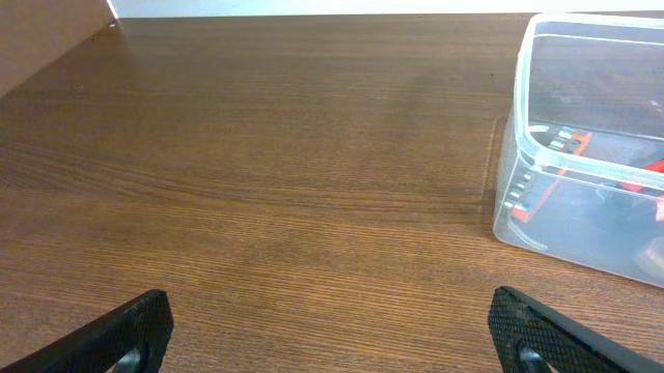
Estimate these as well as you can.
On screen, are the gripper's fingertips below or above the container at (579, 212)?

Below

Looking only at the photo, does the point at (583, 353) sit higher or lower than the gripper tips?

Lower

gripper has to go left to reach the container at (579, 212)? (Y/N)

N

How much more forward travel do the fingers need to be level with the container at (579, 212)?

Roughly 98 mm

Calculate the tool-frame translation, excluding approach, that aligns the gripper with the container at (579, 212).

144 mm right, 27 mm down

